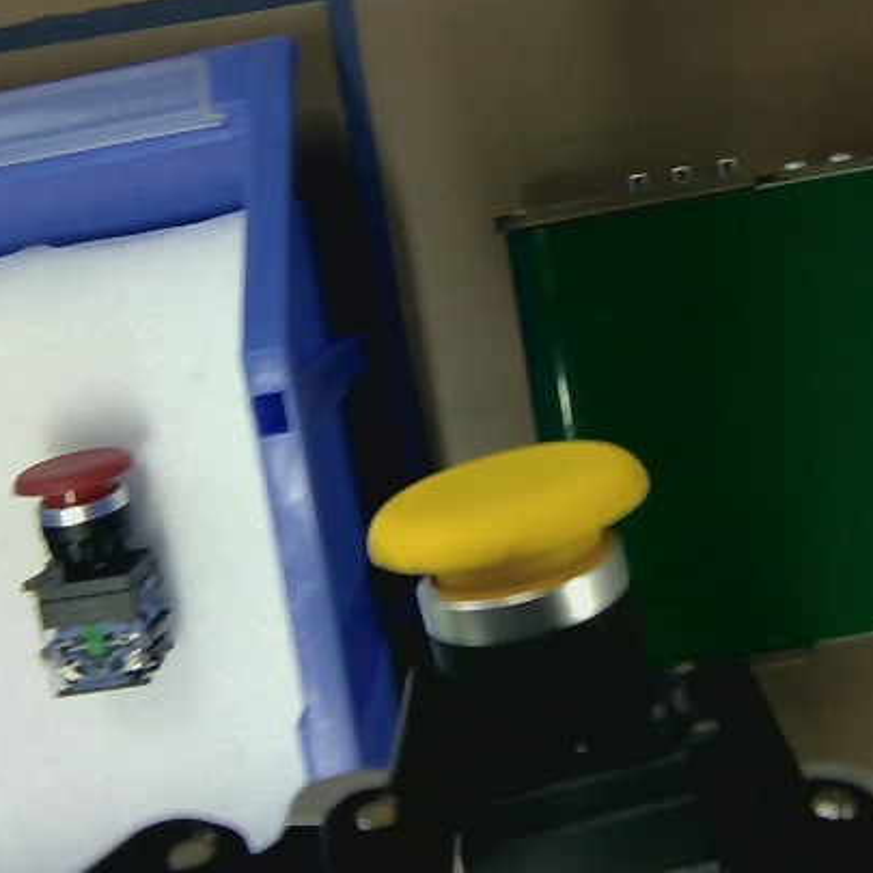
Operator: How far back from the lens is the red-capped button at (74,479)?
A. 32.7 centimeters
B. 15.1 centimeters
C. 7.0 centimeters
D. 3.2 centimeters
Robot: A
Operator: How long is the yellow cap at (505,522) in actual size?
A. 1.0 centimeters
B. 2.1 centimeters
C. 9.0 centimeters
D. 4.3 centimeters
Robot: D
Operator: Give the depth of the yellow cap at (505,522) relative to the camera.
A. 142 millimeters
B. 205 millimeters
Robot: A
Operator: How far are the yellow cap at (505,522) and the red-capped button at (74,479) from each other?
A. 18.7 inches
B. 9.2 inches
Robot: B
